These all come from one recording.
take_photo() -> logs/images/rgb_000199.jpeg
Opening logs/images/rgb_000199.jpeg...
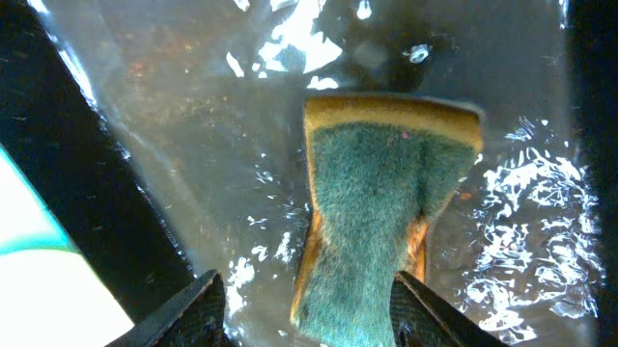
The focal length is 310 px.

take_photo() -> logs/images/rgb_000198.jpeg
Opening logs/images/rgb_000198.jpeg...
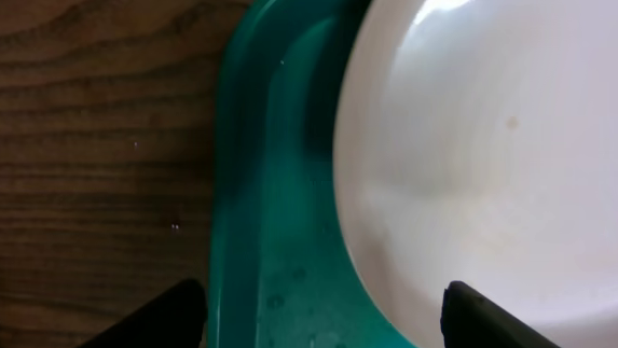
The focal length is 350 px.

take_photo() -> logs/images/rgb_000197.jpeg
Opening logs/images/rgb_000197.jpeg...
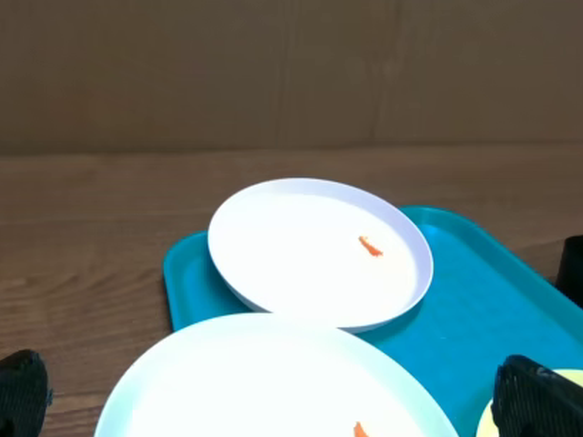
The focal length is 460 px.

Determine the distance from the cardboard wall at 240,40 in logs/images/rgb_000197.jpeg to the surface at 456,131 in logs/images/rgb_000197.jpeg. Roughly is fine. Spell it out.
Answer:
Thirty-five centimetres.
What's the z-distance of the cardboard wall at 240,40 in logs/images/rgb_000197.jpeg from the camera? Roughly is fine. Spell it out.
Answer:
Fifty-five centimetres.
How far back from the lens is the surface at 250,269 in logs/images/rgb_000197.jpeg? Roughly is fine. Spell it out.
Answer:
Thirty-seven centimetres.
